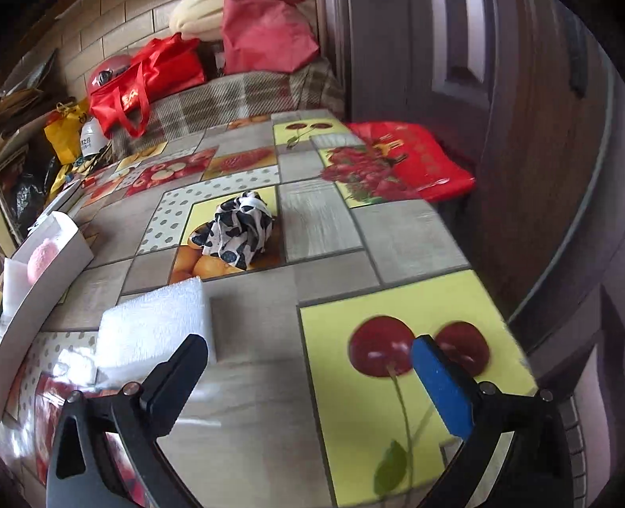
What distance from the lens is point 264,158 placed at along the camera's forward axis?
317 mm

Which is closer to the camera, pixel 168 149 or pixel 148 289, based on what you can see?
pixel 148 289

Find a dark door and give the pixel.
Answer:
[509,115]

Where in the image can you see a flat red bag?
(411, 163)

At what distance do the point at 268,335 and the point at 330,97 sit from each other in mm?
638

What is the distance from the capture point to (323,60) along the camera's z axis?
493 millimetres

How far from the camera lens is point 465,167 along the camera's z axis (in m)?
0.436

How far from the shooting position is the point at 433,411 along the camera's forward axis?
3.66 inches

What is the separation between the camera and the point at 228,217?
0.157 m

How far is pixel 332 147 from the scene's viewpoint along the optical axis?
324 millimetres

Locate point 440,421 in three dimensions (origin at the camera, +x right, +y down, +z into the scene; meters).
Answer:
(0.065, 0.083, 0.089)

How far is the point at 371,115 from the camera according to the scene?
607 millimetres

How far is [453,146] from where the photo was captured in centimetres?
46.0

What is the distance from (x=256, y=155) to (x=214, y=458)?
13.70 inches

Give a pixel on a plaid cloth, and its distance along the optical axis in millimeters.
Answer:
(240, 99), 547 millimeters

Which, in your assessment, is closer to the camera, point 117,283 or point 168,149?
point 117,283

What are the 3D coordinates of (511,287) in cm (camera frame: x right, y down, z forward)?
(25.2, 3.8, 23.1)

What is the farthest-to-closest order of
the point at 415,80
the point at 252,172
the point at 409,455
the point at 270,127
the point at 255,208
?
the point at 415,80
the point at 270,127
the point at 252,172
the point at 255,208
the point at 409,455

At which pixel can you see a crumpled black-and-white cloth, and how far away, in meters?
(237, 230), 0.157 meters

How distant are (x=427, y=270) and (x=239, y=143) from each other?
14.40 inches

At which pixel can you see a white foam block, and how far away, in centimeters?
[153,325], 12.3 centimeters

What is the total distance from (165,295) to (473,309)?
0.201 meters
